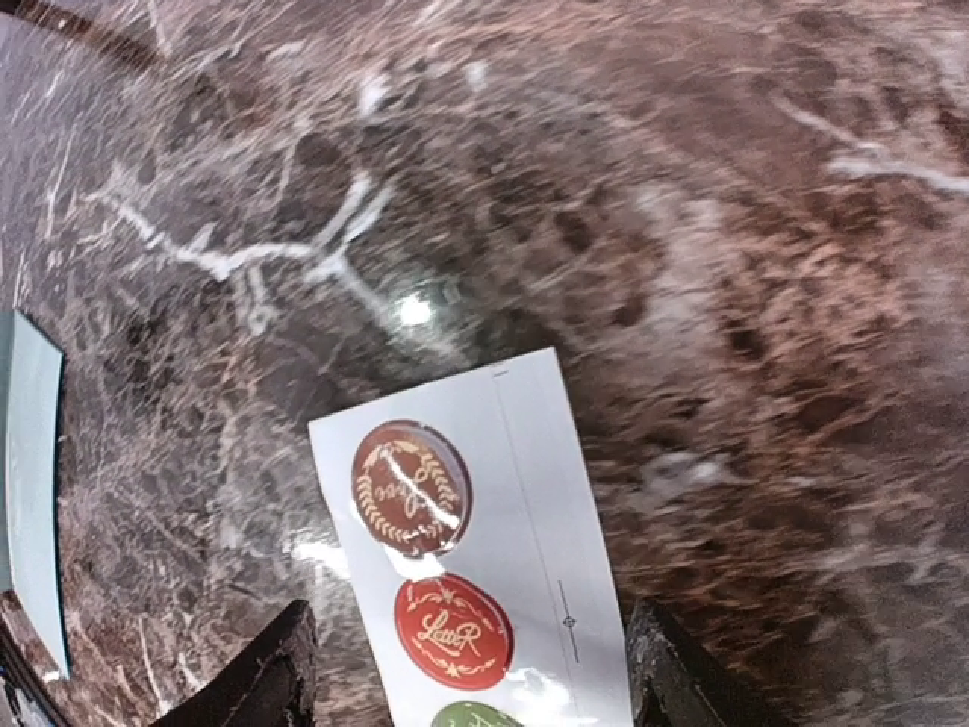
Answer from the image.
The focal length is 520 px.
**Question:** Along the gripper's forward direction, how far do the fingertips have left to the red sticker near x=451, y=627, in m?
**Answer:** 0.012

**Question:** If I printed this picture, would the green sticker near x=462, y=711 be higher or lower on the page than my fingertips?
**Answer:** Lower

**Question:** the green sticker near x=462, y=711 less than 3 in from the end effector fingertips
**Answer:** Yes

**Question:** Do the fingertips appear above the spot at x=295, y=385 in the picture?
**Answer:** No

